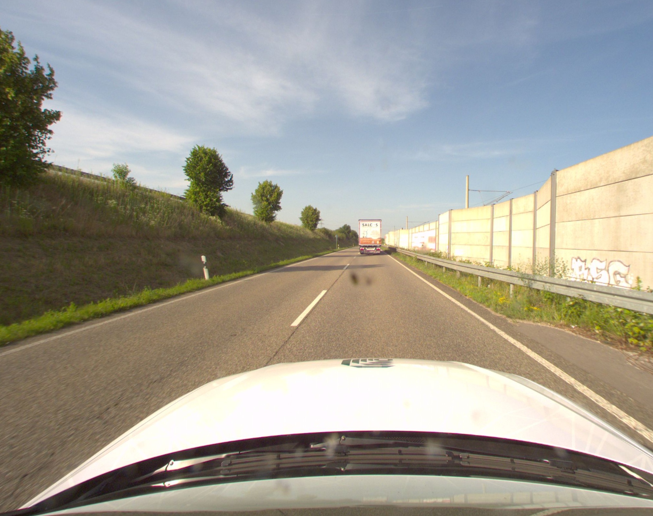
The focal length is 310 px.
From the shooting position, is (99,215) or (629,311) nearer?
(629,311)

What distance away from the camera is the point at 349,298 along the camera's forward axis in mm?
8380

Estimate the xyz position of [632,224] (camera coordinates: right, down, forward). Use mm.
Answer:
(8513, -893, 7731)

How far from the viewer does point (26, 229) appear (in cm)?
1131

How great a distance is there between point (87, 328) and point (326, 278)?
833 cm

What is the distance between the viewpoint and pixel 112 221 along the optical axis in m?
14.9

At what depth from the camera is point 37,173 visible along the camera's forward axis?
43.2ft

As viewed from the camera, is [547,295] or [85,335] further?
[547,295]

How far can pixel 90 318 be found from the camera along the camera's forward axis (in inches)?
262

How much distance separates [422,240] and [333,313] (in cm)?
4830

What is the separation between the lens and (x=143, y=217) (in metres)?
17.5

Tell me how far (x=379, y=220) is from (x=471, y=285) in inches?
989

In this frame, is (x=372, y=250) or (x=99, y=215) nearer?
(x=99, y=215)

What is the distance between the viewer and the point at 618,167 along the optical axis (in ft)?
26.7

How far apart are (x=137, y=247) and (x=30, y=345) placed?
10880 mm

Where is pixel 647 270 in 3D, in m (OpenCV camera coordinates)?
(8.41, 0.34, 7.31)

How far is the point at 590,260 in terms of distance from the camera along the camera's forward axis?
371 inches

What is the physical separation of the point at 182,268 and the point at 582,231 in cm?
1639

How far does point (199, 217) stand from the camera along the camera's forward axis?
80.7 feet

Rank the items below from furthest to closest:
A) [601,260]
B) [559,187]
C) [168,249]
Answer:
1. [168,249]
2. [559,187]
3. [601,260]

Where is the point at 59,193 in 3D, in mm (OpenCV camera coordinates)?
(-11411, -2807, 14997)

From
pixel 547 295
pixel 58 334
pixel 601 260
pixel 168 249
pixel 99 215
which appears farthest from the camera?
pixel 168 249

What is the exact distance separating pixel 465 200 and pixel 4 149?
95.9 ft
